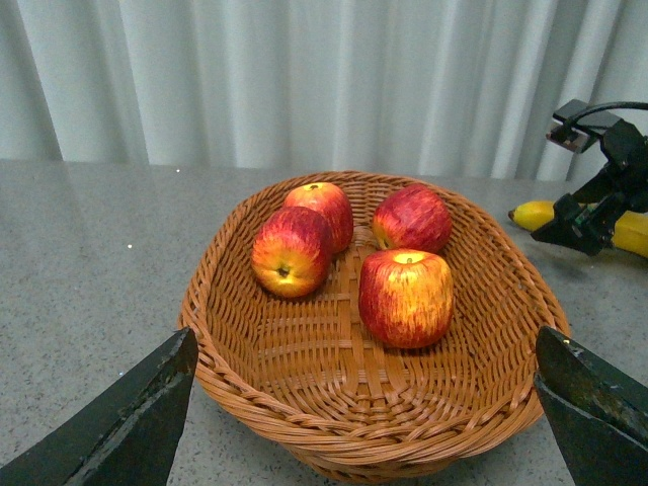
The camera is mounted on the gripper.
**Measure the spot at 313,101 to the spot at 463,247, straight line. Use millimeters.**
I'd say 389 millimeters.

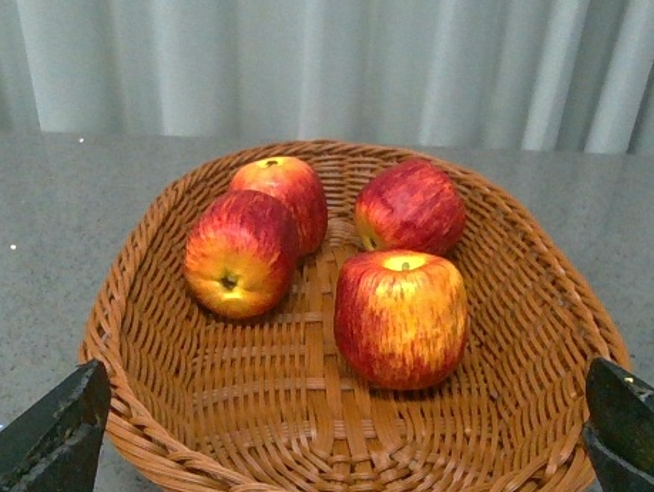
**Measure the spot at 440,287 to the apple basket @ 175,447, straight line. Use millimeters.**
I'd say 144 millimeters.

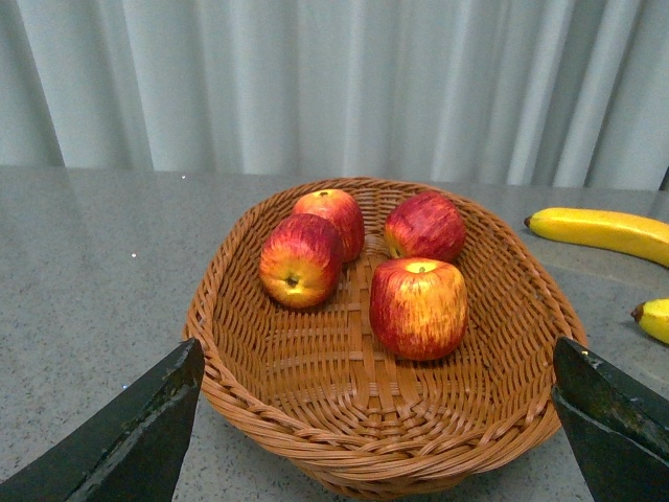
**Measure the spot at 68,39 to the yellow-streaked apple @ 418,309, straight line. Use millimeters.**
I'd say 645 millimeters.

